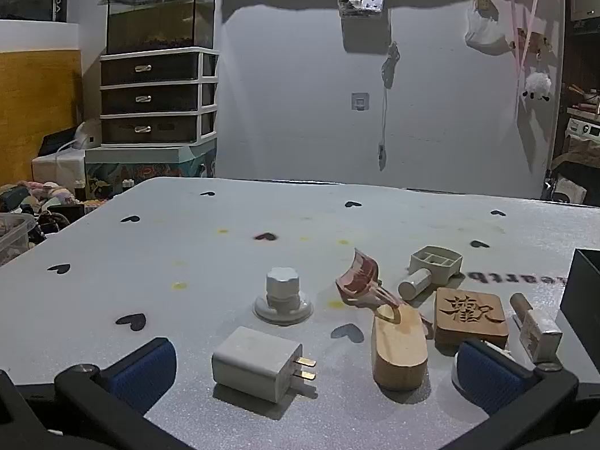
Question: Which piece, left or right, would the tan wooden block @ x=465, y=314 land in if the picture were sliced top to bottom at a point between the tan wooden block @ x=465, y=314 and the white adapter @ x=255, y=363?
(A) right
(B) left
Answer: (A)

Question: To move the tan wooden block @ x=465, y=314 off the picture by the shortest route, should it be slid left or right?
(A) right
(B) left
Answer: (A)

